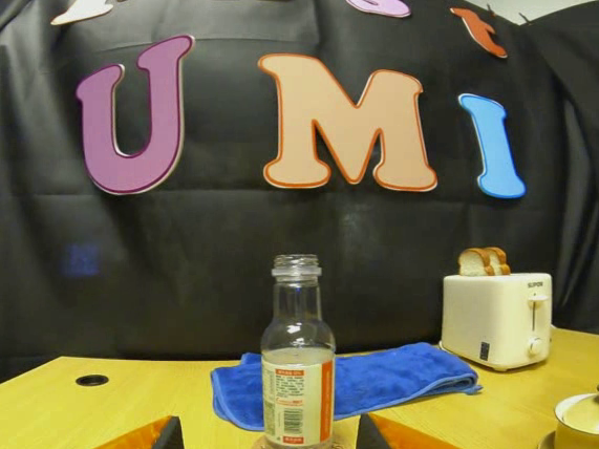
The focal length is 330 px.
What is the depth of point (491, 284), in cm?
42.1
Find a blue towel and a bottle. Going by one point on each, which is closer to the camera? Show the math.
Blue towel: pixel (387, 377), depth ≈ 39.0 cm
Bottle: pixel (294, 343), depth ≈ 23.5 cm
Compare the depths: 23.5 < 39.0
Closer to the camera: bottle
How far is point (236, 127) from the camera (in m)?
0.516
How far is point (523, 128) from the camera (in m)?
0.564
